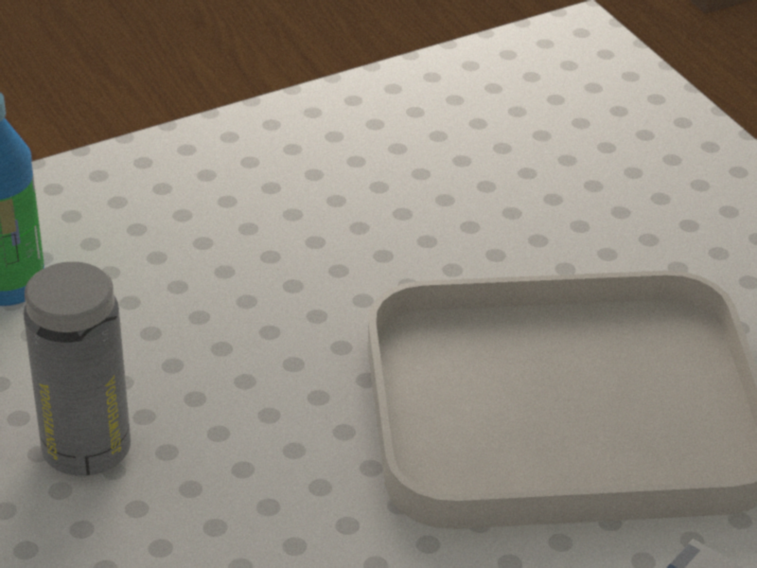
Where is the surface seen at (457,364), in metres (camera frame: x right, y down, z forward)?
(0.058, 0.060, 1.403)

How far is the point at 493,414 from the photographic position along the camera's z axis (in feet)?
4.47

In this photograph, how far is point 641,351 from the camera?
141.8 centimetres

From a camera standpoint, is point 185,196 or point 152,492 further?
point 185,196

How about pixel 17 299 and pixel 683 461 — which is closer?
pixel 683 461

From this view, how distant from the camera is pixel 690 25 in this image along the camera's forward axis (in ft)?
9.73

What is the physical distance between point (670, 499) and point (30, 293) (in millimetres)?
449

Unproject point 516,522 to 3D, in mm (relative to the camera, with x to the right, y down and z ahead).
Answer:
(93, 161, 1284)

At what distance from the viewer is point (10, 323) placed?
143.2cm

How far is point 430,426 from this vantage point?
4.439ft

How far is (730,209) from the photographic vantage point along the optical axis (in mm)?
1557

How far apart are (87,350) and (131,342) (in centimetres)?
18.6

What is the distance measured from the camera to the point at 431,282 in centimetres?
143.5

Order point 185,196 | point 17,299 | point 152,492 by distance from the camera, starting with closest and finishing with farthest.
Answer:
point 152,492, point 17,299, point 185,196

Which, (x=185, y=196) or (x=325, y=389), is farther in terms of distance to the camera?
(x=185, y=196)

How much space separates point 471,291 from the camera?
1.44 meters

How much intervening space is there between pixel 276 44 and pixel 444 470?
1.67m

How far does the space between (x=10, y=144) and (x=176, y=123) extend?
10.93 inches

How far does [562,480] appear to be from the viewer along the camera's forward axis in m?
1.31

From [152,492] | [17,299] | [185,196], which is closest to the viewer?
[152,492]

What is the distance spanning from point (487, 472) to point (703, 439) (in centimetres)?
15.9

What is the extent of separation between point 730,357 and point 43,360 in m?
0.51

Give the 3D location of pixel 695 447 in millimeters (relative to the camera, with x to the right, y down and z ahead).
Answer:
(224, 116, 1343)
